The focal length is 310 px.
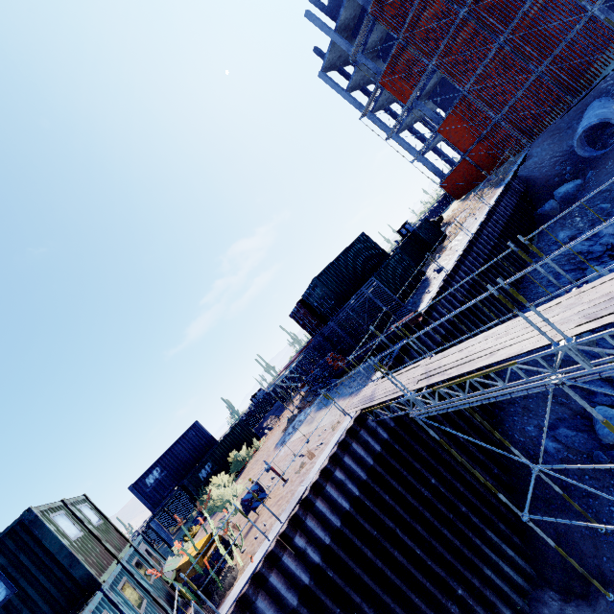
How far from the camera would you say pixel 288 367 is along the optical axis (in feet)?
66.4

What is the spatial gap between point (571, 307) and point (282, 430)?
18635 millimetres

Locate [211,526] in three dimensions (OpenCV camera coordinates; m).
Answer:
(-2.72, 6.25, 8.76)

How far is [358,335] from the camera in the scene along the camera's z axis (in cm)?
1859

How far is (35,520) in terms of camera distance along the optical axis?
24.5ft

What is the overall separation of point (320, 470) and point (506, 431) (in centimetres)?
766

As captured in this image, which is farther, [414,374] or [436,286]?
[436,286]

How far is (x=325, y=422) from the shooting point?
1302 cm

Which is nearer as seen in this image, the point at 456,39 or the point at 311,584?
the point at 311,584

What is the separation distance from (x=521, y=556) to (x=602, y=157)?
72.3 ft

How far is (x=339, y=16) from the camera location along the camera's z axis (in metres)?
32.9

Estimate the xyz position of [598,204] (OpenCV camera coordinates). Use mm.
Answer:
(16390, -5751, 17281)

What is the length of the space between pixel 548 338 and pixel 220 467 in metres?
24.5

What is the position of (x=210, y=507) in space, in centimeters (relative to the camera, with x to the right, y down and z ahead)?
(-561, 1165, 1788)

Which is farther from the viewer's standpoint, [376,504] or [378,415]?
[378,415]

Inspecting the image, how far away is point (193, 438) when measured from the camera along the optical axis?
2441cm

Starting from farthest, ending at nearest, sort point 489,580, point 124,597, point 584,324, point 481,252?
1. point 481,252
2. point 489,580
3. point 124,597
4. point 584,324

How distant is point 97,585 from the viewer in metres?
7.32

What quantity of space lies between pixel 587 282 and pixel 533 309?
549 inches

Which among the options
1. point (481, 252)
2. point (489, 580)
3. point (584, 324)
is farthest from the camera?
point (481, 252)

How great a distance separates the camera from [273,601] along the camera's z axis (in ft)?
25.0

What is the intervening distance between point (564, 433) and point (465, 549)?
17.6 feet

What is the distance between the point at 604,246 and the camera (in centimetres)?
1532
